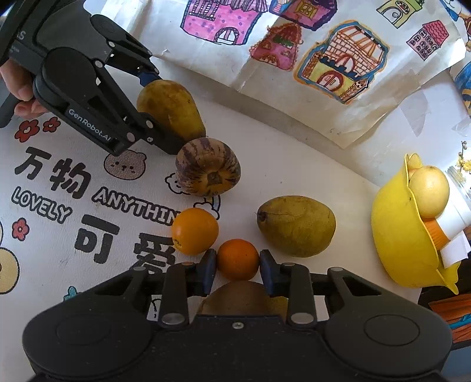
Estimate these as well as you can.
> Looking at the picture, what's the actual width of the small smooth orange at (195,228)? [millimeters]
32 mm
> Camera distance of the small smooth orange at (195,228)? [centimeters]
14.5 cm
